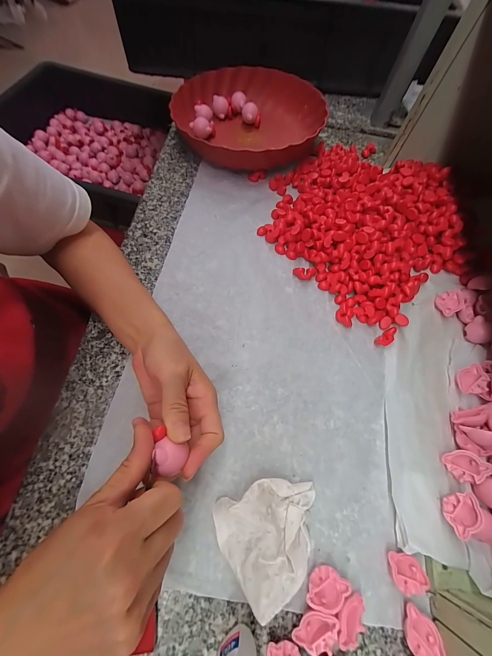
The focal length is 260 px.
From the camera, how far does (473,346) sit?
319 millimetres

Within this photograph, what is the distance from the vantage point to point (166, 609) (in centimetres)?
22.2

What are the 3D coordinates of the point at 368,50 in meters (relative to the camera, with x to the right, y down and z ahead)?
(0.288, -0.650, 0.619)

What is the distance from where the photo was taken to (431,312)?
338 millimetres

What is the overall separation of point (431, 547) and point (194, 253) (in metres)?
0.40

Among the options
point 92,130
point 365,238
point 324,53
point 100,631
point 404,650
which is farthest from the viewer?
point 92,130

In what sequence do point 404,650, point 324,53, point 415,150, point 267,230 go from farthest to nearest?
point 324,53 → point 415,150 → point 267,230 → point 404,650

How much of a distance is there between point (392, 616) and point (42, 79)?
53.83 inches

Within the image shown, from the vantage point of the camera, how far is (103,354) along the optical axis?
0.30 meters

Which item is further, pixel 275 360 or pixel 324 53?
pixel 324 53

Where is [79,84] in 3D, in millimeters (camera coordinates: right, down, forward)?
(-499, -729, 791)

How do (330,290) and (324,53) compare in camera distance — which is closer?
(330,290)

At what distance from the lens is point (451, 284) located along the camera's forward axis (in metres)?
0.35

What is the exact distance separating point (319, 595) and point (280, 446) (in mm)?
119

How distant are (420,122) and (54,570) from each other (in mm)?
610

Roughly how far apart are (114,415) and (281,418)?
0.18 m

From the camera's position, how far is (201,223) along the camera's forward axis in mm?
387

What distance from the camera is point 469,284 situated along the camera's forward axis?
34.5 cm

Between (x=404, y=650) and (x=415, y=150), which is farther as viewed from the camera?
(x=415, y=150)

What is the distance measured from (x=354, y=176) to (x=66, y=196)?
0.38 metres

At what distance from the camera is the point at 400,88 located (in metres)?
0.46

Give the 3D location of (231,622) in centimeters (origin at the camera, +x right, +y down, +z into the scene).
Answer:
(-1.2, 24.8, 22.2)

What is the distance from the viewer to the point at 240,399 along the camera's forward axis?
0.29 meters
